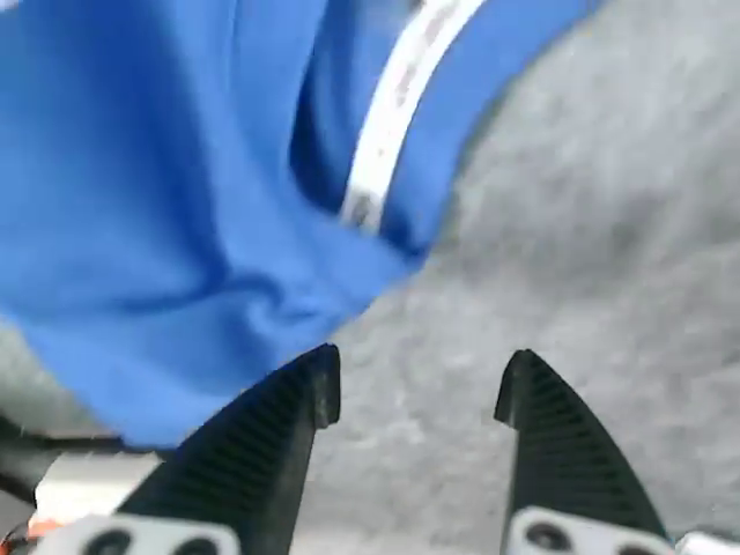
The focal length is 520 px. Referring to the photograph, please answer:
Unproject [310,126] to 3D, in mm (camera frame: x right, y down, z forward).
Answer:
(-14, -37, 131)

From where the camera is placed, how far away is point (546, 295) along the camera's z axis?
151 mm

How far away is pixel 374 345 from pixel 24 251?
0.379 feet

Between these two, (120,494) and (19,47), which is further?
(120,494)

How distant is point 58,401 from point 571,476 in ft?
0.667

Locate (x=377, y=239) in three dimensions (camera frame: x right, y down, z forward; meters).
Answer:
(0.004, -0.009, 0.145)

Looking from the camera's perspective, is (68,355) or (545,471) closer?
(545,471)

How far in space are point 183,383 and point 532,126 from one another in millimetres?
145

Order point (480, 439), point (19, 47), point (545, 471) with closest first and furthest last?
point (545, 471), point (19, 47), point (480, 439)

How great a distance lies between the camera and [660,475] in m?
0.189

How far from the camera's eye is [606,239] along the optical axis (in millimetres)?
139

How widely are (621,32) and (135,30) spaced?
0.109 m

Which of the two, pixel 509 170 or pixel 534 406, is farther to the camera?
pixel 509 170

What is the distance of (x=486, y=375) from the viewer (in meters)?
0.173

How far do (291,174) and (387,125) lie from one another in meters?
0.029

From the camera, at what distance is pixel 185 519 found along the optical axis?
78mm

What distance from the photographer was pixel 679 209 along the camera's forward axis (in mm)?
131

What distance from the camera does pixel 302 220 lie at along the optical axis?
0.145 m

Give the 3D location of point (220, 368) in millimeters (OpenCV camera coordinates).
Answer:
(-51, 33, 184)

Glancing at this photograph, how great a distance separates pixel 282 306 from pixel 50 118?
0.268 feet

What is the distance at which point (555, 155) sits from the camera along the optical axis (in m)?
0.128

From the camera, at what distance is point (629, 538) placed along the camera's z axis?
7.2 cm

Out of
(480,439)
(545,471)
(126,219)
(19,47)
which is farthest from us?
(480,439)
